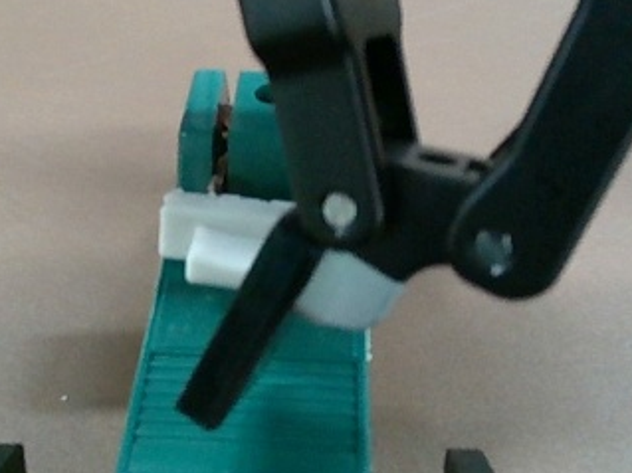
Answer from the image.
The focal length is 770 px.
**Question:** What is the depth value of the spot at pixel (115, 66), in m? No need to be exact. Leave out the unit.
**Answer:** 0.28

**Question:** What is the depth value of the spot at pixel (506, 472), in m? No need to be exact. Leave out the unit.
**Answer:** 0.16

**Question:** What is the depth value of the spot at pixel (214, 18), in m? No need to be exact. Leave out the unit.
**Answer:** 0.30

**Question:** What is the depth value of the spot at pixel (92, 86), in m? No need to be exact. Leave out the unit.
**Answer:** 0.27

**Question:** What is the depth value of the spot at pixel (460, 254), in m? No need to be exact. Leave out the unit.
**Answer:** 0.10

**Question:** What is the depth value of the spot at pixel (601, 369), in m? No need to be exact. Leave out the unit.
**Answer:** 0.18

